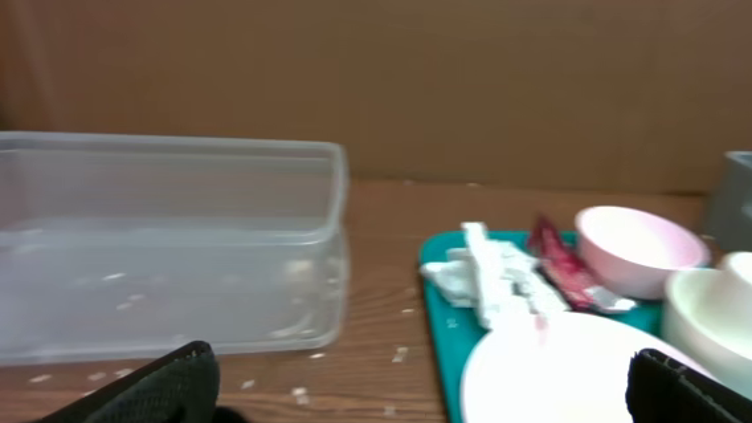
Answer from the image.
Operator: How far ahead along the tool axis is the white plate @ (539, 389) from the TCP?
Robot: I'd say 14.4 cm.
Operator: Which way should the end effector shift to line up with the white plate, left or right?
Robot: Pretty sure it's right.
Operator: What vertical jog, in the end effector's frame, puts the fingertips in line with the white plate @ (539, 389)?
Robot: Move 16.9 cm down.
